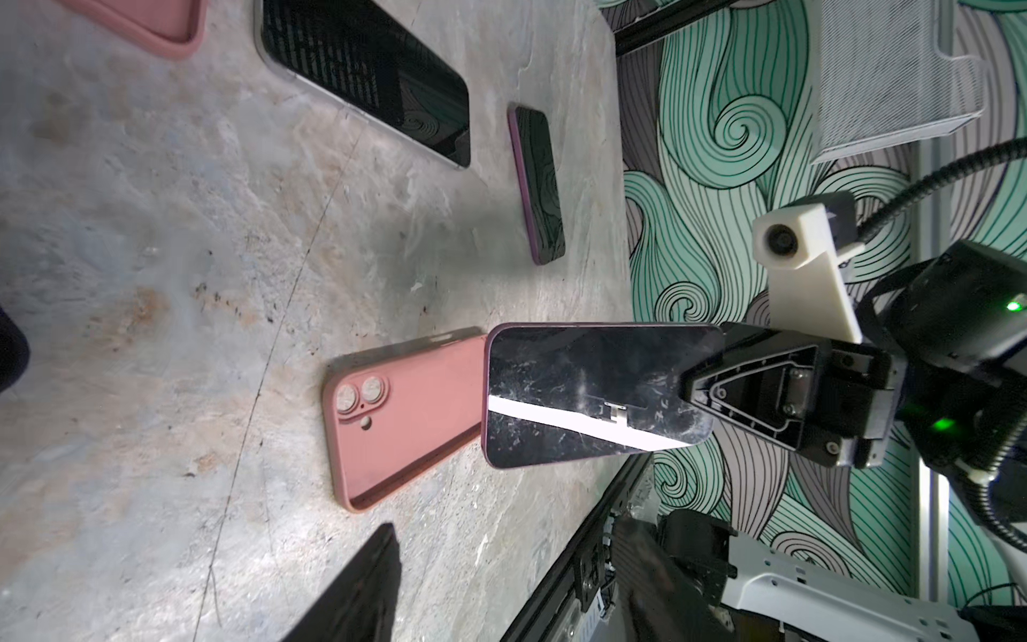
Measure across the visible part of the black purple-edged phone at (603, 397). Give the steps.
Actual span ≈ 6.8 cm
Endpoints: (603, 324), (603, 456)
Span in pixels = 456 − 324 = 132 px
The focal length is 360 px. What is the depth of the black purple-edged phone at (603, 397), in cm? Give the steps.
Distance from the camera = focal length × actual span ÷ span in pixels = 360 × 6.8 ÷ 132 = 18.5 cm
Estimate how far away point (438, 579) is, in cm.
25.5
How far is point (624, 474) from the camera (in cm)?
59.8
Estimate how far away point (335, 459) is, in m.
0.192
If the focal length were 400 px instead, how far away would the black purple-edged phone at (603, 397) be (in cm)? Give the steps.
Distance from the camera = focal length × actual span ÷ span in pixels = 400 × 6.8 ÷ 132 = 20.6 cm
